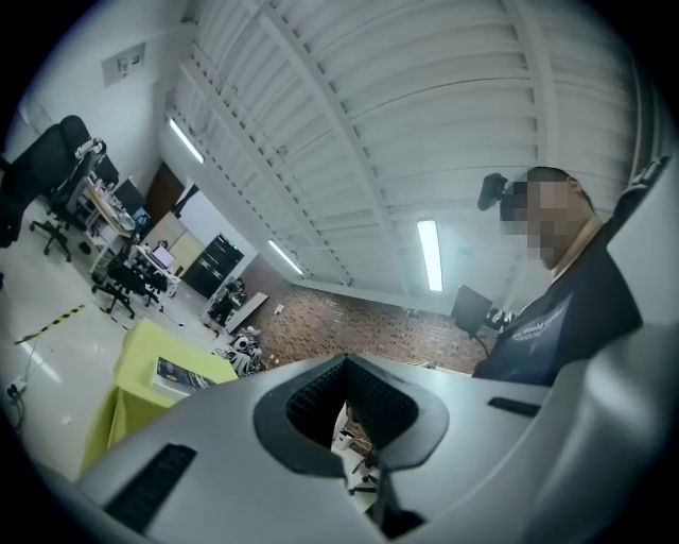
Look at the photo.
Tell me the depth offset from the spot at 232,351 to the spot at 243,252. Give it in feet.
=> 16 ft
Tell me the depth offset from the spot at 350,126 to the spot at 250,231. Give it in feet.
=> 9 ft
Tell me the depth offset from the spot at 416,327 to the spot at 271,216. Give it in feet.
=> 3 ft
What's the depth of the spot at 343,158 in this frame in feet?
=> 5 ft
